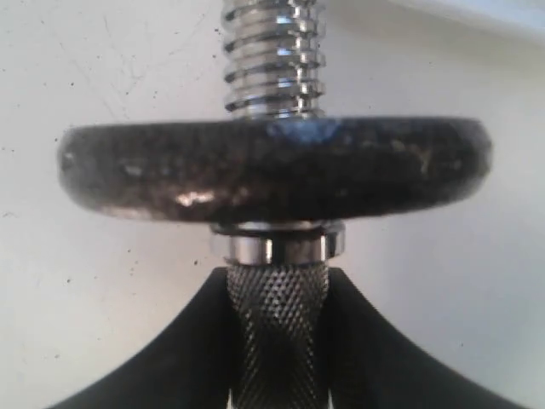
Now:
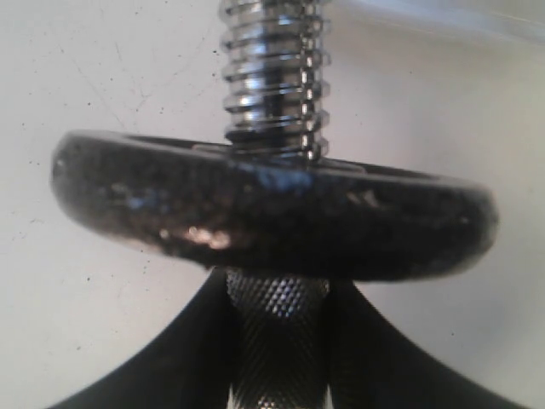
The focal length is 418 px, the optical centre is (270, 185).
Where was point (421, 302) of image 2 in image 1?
[431, 311]
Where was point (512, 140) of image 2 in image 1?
[534, 139]
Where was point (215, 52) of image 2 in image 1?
[216, 31]
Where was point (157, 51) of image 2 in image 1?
[152, 27]
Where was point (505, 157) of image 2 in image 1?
[526, 157]
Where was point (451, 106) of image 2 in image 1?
[472, 99]
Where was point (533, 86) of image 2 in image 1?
out of view
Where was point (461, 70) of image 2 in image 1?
[484, 61]
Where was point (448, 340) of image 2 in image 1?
[458, 352]
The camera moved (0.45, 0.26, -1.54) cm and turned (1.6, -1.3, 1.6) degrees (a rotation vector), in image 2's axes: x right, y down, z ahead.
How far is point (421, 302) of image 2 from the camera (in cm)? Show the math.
Same point in image 1: (431, 311)
Lens distortion: small
Without the rotation = (431, 311) rotated by (-1.6, 1.3, -1.6) degrees = (447, 320)
Parallax in x = 447 - 421 = 26 px
Pixels from centre = 447 - 270 = 177 px
Depth = (focal length * move right - pixels from centre * move ahead) / parallax = (418 * 0.45 - 177 * (-1.54)) / 26 = (188.1 - (-272.58)) / 26 = 460.68 / 26 = 17.7 cm
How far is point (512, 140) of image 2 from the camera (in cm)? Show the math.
Same point in image 1: (534, 139)
Lens distortion: small
Without the rotation = (534, 139) rotated by (-1.6, 1.3, -1.6) degrees = (545, 143)
Parallax in x = 545 - 512 = 33 px
Pixels from centre = 545 - 270 = 275 px
Depth = (focal length * move right - pixels from centre * move ahead) / parallax = (418 * 0.45 - 275 * (-1.54)) / 33 = (188.1 - (-423.5)) / 33 = 611.6 / 33 = 18.5 cm
